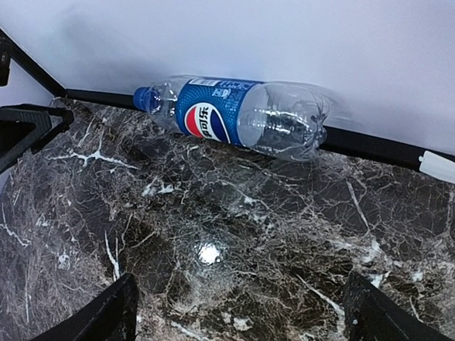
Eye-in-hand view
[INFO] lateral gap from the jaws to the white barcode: 39 millimetres to the left
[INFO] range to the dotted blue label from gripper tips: 180 millimetres
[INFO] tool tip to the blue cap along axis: 245 millimetres
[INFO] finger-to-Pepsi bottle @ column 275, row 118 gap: 143 millimetres
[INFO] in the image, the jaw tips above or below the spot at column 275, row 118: below
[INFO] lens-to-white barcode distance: 259 millimetres
